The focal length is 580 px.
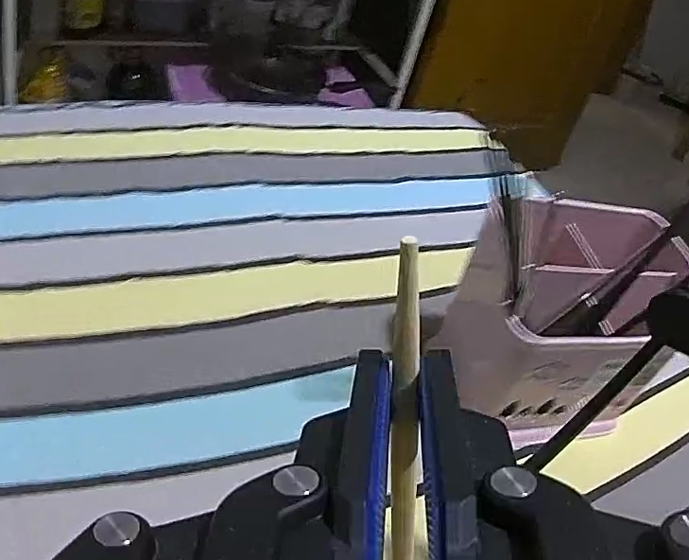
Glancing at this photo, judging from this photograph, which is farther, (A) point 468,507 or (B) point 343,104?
(B) point 343,104

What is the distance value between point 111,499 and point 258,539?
0.266 meters

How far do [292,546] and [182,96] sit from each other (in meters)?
1.414

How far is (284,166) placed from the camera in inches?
22.08

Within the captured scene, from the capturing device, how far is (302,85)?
4.516 feet

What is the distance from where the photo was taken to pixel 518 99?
1.876 meters

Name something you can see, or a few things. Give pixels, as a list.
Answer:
- pale wooden chopstick (406, 461)

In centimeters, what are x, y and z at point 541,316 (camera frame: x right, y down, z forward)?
(12.6, 2.5, 36.0)

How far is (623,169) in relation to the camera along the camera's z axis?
8.067ft

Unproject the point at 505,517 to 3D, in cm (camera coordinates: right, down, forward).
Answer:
(2.2, 3.4, 7.6)

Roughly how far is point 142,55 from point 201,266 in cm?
128.9

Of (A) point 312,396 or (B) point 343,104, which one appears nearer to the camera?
(A) point 312,396

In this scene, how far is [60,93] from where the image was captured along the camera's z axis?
1360 mm

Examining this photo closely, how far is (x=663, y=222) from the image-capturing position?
0.379 m

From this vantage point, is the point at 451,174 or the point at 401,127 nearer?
the point at 451,174

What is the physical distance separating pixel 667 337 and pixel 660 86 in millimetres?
3950

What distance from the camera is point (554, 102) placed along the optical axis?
1.972 m

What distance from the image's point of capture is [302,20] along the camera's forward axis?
1523mm
